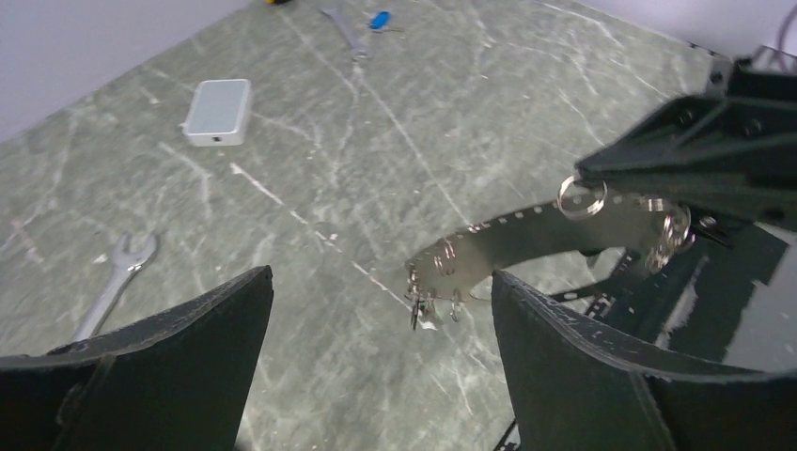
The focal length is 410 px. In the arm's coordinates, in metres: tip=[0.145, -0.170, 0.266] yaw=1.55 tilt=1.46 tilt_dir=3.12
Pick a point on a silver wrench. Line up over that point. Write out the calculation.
Silver wrench: at (128, 262)
Where the gripper would land: (392, 400)
Error right in the image ~ -0.290 m
Error up in the image ~ 0.135 m
Image right, in the arm's axes = (cos(yaw), sin(yaw)) = (cos(1.55), sin(1.55)) = (0.021, 1.000)
Image up, in the arm's axes = (-sin(yaw), cos(yaw)) = (-1.000, 0.021)
Move = error right * image right + error up * image up = -0.290 * (0.021, 1.000) + 0.135 * (-1.000, 0.021) = (-0.141, -0.287) m
New position = tip + move = (0.145, -0.170) + (-0.141, -0.287) = (0.004, -0.457) m
Length of the move = sqrt((-0.141)**2 + (-0.287)**2) = 0.320 m
Lined up before the move (within 0.02 m)? 0.320 >= 0.02, so no
